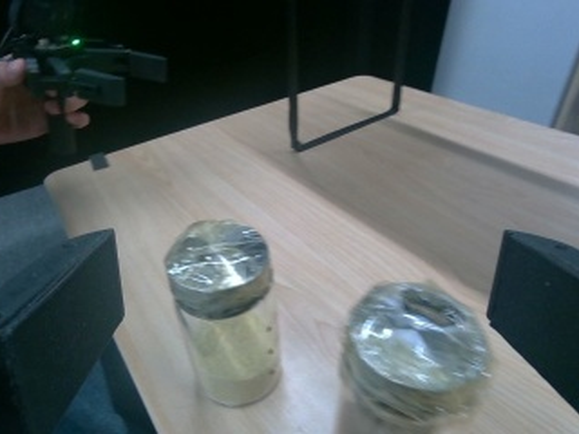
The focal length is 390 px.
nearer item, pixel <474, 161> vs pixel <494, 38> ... pixel <474, 161>
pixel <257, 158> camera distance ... 58.1 centimetres
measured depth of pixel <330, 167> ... 54.8 centimetres
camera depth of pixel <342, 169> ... 54.3 centimetres
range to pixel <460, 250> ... 38.9 centimetres
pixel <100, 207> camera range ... 49.1 centimetres
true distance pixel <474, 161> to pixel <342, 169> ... 17.4 centimetres
